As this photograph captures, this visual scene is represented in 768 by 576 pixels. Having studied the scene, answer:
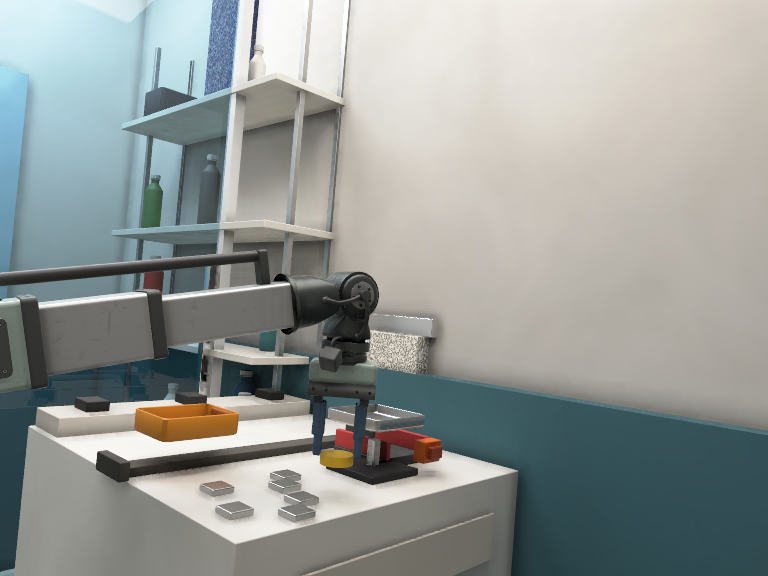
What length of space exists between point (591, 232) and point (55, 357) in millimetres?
876

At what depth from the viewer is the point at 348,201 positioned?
1569 millimetres

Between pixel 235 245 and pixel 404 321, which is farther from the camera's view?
pixel 235 245

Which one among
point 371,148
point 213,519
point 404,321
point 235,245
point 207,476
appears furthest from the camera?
point 235,245

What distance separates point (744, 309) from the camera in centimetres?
94.0

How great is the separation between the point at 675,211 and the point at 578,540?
571 mm

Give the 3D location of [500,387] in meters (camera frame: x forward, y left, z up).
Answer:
(1.194, -0.225, -0.192)

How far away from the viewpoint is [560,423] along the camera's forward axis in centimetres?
107.6

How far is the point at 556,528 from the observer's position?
1.06 metres

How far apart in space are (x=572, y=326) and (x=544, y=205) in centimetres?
23.9

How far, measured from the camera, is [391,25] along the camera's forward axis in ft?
4.96

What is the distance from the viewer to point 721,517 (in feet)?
2.93

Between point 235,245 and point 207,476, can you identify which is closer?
point 207,476

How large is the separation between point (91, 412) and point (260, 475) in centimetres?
41.8

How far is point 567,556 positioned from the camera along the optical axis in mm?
1048

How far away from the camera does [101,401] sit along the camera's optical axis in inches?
46.47

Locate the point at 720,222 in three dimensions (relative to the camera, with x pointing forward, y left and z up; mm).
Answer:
(973, -529, 103)

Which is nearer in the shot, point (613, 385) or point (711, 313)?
point (711, 313)

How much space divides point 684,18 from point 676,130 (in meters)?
0.19

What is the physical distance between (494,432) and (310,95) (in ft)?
3.05

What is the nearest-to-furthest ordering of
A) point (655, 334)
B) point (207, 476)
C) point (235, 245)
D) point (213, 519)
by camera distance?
point (213, 519), point (207, 476), point (655, 334), point (235, 245)

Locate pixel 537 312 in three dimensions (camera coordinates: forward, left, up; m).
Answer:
(1.180, -0.293, -0.047)

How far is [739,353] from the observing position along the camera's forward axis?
37.02 inches
